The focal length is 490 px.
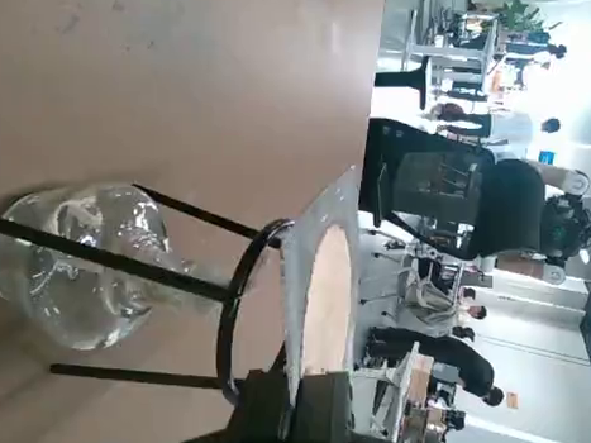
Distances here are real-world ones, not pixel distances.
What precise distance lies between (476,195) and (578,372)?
165.85 inches

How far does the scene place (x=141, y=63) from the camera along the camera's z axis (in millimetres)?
293

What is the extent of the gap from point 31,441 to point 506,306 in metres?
5.827

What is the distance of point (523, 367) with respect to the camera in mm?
4944

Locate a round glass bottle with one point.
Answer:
(98,303)

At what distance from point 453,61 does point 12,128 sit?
4896 mm

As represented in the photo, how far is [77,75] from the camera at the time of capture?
25.3cm

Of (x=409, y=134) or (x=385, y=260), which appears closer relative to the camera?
(x=409, y=134)

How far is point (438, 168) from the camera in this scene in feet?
5.859

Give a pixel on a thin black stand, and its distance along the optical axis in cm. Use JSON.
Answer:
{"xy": [234, 300], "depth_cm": 17.7}

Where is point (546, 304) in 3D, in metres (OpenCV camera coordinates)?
(2.827, 0.933, 5.285)

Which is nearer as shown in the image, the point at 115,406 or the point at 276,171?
the point at 115,406

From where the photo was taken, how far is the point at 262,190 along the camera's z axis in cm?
47.1

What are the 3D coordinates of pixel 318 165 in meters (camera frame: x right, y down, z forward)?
(0.029, -0.068, 0.601)

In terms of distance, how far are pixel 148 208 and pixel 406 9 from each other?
4.359 metres

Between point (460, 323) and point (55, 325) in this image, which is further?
point (460, 323)

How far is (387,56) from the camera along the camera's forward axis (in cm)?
380.2

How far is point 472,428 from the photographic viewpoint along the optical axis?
4.429 meters

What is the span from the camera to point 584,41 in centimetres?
489.2
